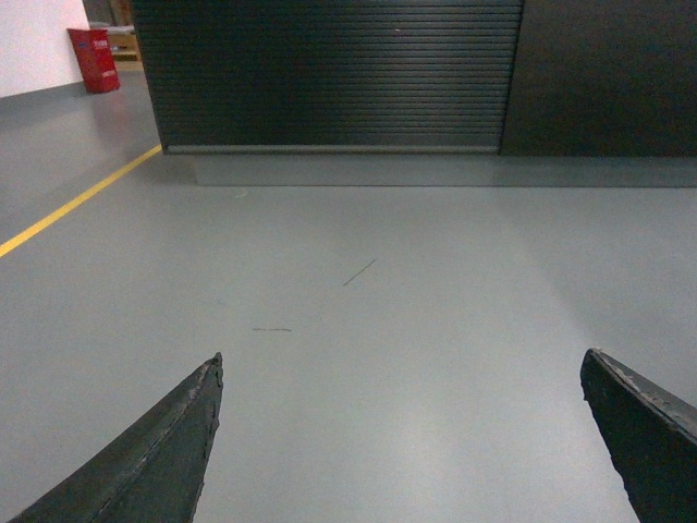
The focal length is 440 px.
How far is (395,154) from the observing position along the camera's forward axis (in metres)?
1.75

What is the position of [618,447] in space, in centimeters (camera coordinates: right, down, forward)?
(5.1, 3.5, 8.4)

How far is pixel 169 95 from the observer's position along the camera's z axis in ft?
5.32

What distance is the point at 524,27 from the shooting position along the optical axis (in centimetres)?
146.3

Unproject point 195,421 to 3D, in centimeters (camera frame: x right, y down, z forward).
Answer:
(-3.1, 2.9, 8.4)

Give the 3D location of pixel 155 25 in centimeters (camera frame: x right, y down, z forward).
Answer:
(-70.1, -84.8, 150.6)

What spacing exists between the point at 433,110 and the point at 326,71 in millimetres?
418

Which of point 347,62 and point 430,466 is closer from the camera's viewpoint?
point 430,466

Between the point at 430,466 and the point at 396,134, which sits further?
the point at 396,134

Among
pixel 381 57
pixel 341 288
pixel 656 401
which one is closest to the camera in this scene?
pixel 656 401

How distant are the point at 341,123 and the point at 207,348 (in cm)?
103.5

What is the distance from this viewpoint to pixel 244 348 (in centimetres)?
96.8

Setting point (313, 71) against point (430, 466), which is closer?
point (430, 466)

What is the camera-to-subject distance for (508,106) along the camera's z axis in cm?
159.5

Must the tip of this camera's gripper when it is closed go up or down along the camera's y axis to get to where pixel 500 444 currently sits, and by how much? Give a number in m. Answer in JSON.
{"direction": "down", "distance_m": 0.282}

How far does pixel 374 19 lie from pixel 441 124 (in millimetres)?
435

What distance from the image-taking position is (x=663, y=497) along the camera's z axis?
0.245 feet

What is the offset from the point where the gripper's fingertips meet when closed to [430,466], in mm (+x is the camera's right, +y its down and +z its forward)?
(113, 306, 625)

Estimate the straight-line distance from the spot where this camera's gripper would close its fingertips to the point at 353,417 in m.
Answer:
0.75

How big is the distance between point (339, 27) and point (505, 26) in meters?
0.56

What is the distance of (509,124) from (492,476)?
1315mm

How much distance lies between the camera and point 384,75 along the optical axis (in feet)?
5.13

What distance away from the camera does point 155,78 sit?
62.57 inches

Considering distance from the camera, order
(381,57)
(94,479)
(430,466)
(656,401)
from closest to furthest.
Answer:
(94,479)
(656,401)
(430,466)
(381,57)

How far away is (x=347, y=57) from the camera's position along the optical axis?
5.043 feet

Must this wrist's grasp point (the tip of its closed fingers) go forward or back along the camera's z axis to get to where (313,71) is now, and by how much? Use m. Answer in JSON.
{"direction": "forward", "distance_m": 1.462}

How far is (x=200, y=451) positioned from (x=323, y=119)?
65.94 inches
